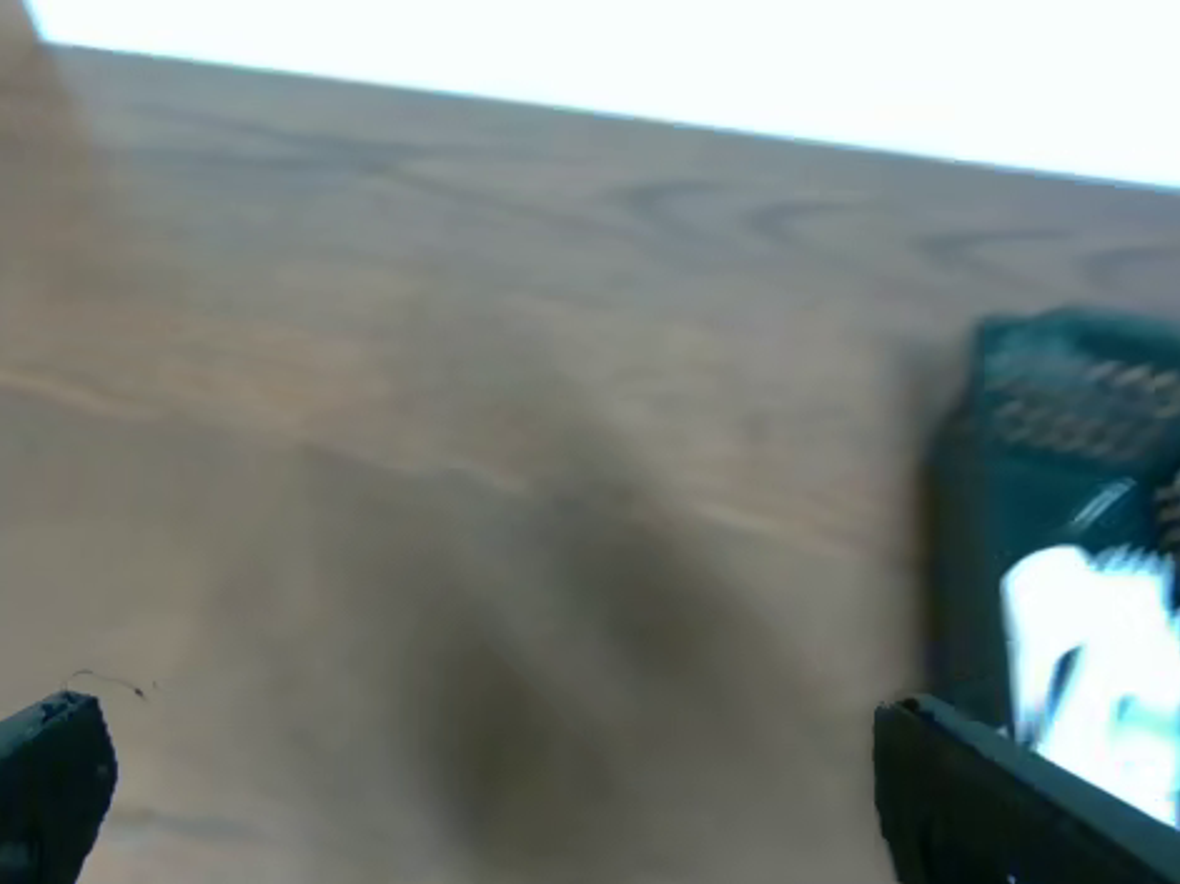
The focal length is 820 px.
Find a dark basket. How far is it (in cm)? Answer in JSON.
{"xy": [1106, 396], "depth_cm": 37.5}
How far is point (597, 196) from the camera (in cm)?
55.1
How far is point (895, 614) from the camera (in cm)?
37.1
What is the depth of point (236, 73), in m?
0.650
